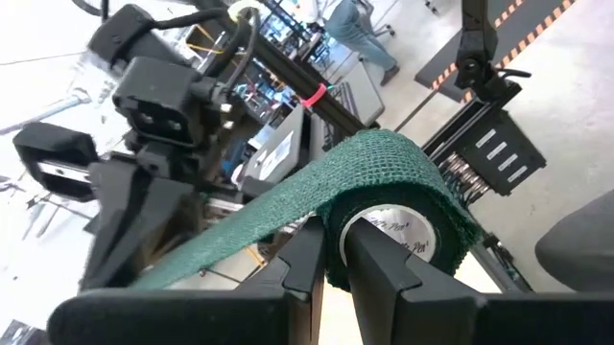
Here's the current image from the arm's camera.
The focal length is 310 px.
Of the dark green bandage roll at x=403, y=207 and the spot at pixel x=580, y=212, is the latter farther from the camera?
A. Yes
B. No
A
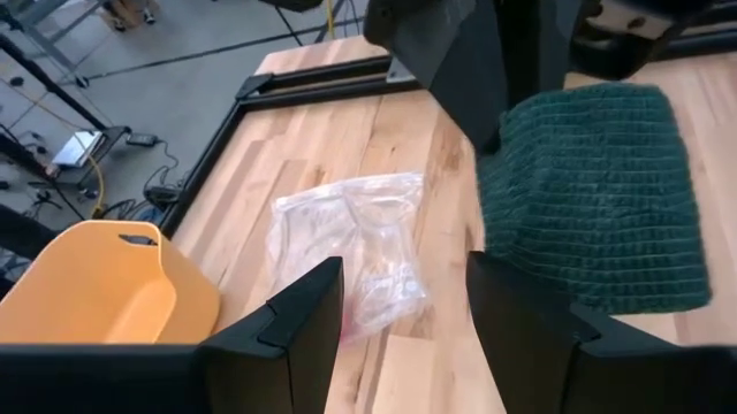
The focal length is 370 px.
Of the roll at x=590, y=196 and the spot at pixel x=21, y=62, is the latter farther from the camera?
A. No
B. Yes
B
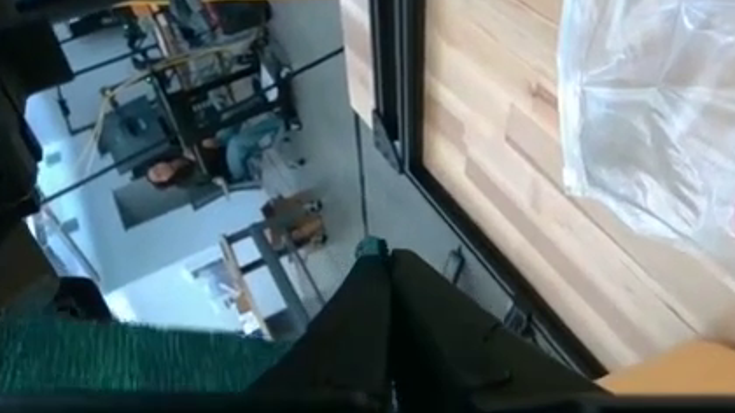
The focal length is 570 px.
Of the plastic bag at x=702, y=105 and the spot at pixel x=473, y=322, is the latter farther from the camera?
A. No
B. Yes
A
